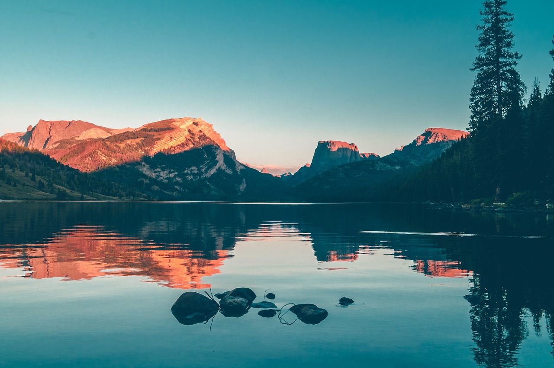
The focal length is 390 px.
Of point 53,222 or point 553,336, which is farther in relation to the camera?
point 53,222

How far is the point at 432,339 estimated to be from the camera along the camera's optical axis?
15.8m

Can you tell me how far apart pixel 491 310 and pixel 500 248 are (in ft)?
86.5

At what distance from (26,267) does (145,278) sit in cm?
1027

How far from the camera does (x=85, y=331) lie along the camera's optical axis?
53.7ft

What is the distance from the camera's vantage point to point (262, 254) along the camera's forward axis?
131 ft

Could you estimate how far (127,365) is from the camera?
13.3 m

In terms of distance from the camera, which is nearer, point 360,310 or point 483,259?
point 360,310

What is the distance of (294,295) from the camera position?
22.9 m

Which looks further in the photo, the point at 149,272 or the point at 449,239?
the point at 449,239

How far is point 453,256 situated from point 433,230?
29.7 metres

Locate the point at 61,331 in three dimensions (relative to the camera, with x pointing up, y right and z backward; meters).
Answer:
(-6.09, -8.92, -16.30)

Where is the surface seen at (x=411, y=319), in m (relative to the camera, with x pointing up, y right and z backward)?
(-6.32, 6.28, -18.42)

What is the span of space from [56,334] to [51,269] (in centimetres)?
1542

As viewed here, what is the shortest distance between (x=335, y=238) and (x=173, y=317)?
126ft

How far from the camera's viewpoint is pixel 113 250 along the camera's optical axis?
3969 cm

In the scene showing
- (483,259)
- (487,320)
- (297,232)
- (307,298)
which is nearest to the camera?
(487,320)

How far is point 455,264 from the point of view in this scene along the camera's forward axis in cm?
3272

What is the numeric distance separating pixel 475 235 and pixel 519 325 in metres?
41.8

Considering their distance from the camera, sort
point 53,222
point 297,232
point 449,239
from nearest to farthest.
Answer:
point 449,239
point 297,232
point 53,222

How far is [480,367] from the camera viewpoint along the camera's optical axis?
1326 cm

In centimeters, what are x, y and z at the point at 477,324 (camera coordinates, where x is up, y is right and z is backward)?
(-622, 890, -1752)

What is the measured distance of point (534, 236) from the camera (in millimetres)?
52406
